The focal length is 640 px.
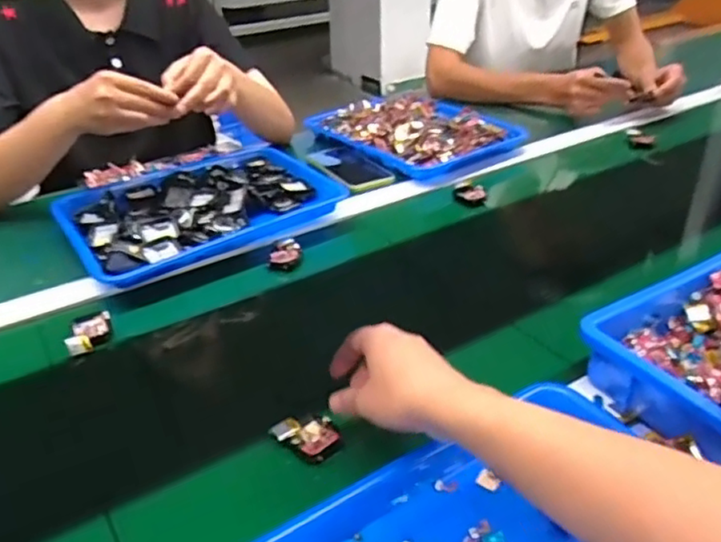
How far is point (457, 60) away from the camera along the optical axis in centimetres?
121.3

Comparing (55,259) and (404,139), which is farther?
(404,139)

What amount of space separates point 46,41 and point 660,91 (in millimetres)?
973

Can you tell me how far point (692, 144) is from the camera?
4.373 ft

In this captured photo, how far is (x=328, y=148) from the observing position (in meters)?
1.084

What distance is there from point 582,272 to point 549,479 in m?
1.354

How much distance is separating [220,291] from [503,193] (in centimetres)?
91.9

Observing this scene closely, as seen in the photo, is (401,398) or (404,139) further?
(404,139)

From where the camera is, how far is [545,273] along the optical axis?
1.612 meters

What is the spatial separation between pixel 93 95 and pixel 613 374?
639 millimetres

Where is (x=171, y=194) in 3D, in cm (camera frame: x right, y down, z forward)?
(-25.0, -10.2, 84.4)

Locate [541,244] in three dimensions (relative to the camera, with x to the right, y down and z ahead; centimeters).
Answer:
(46.5, -6.9, 162.9)

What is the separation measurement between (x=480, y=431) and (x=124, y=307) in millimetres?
455

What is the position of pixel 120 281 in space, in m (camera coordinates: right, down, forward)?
(-0.263, 0.012, 0.697)

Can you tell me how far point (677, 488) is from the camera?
12.24 inches

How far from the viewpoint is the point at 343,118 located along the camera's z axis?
3.527 ft

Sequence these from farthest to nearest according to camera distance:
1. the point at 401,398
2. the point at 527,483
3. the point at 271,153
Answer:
the point at 271,153, the point at 401,398, the point at 527,483

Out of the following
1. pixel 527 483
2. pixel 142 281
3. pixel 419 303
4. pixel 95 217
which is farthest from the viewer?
pixel 419 303

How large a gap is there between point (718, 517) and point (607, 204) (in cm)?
133.2

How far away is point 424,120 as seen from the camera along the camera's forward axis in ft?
3.410

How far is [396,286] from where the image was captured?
1.894 m

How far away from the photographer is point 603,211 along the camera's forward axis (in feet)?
5.055

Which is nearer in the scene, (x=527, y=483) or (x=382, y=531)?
(x=527, y=483)
